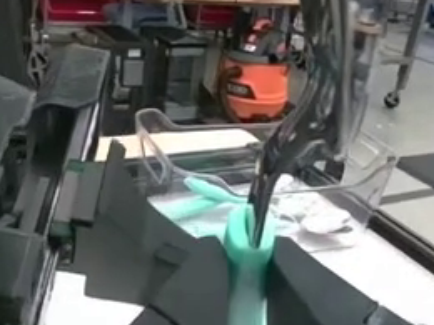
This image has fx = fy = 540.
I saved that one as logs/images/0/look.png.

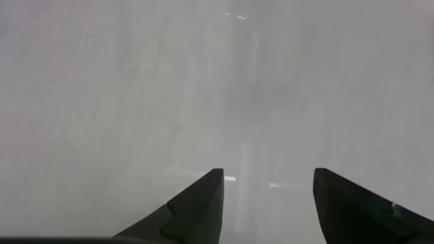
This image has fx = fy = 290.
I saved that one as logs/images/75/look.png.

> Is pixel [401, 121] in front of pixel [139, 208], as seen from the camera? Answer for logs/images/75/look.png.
No.
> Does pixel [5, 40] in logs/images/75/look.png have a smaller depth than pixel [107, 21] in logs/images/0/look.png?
Yes.
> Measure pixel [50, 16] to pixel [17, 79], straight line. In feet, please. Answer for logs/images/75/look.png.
0.2
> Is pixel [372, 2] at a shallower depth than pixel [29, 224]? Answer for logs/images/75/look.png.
No.
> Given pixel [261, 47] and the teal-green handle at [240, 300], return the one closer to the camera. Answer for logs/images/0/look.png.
teal-green handle at [240, 300]
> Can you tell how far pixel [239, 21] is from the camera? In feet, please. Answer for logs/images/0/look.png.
11.4
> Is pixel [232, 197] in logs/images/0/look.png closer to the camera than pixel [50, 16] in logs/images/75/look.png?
No.
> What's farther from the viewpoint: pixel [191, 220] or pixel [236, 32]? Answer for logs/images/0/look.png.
pixel [236, 32]
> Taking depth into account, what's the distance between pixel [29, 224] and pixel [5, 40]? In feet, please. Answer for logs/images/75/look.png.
0.4
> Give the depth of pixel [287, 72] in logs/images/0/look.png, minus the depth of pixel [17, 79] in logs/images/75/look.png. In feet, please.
10.4
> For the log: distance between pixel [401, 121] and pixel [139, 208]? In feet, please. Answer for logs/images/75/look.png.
0.8
